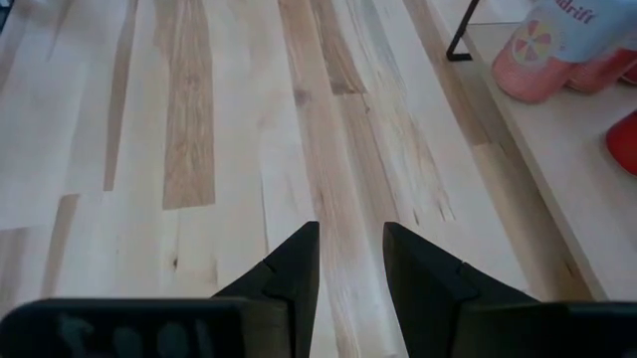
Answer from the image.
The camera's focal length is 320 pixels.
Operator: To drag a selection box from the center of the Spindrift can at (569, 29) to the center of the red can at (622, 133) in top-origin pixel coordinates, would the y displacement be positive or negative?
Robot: Positive
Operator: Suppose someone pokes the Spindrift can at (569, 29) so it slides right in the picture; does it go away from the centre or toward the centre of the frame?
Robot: Away from the centre
